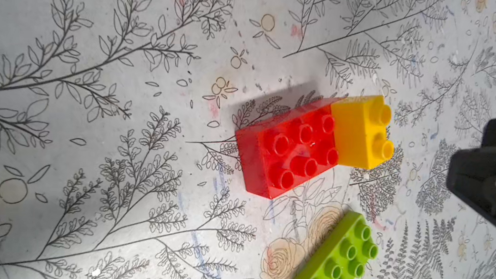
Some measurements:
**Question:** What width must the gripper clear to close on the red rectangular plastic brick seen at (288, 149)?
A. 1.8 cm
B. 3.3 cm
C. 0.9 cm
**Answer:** B

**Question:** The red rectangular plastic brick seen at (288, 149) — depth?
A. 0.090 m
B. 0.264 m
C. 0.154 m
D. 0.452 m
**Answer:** C

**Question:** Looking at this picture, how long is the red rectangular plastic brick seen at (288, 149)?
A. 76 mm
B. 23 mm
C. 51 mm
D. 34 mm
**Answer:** C

